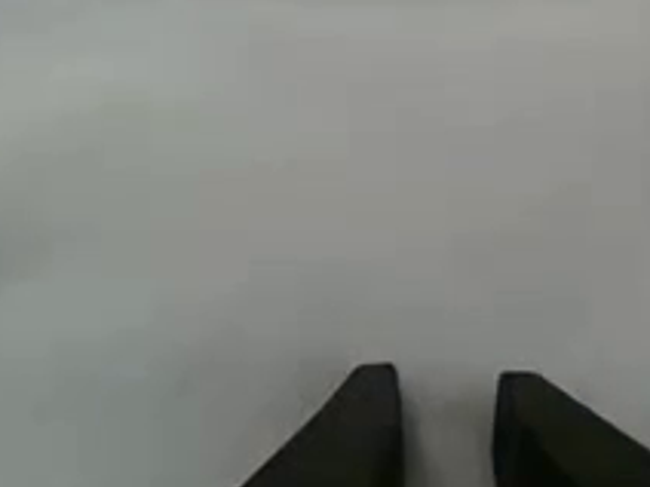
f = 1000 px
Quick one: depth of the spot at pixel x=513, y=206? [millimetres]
117 mm.
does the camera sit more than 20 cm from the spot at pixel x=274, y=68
No.
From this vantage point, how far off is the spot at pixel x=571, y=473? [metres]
0.079 m.
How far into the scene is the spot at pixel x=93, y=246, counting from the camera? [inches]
4.6 in.
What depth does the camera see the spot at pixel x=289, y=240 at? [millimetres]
116 mm.
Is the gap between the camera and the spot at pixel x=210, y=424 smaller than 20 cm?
Yes.
